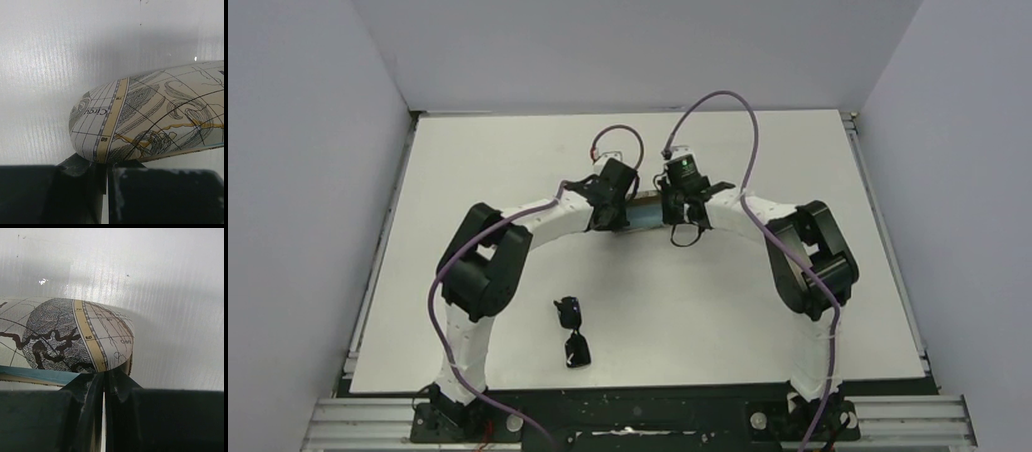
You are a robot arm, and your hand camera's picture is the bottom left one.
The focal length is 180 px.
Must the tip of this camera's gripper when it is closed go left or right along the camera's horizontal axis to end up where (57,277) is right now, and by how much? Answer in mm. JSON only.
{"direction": "left", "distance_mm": 40}

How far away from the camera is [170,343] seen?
0.154 metres

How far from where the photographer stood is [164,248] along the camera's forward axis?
141 millimetres

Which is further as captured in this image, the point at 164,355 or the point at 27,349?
the point at 164,355

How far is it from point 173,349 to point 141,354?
0.026m

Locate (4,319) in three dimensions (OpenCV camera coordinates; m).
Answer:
(-0.048, -0.009, 0.080)

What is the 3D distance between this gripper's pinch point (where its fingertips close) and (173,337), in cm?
6.0

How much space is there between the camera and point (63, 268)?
151 mm

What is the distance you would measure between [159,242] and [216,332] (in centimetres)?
8.5

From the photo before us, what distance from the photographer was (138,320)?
0.153 meters

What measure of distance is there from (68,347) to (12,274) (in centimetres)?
12.6

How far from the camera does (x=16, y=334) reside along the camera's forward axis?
0.072m

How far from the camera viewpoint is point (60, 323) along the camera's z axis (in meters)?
0.078

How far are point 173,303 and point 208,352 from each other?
5.1 cm

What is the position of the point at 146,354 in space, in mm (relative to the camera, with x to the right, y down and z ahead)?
(30, 12, 158)

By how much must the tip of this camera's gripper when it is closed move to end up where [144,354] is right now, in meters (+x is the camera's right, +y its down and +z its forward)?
(0.034, -0.005, 0.008)

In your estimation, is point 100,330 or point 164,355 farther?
point 164,355

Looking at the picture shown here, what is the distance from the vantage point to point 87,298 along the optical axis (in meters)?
0.154

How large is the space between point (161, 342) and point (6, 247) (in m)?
0.154

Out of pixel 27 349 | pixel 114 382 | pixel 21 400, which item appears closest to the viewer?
pixel 21 400

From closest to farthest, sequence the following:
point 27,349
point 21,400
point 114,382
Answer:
1. point 21,400
2. point 27,349
3. point 114,382

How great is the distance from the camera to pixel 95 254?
14.7cm

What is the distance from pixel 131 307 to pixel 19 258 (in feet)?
0.343

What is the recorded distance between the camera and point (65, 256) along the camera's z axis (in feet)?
0.489

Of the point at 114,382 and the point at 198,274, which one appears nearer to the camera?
the point at 114,382

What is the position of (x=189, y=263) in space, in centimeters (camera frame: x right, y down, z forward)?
(6.0, -6.0, 14.2)
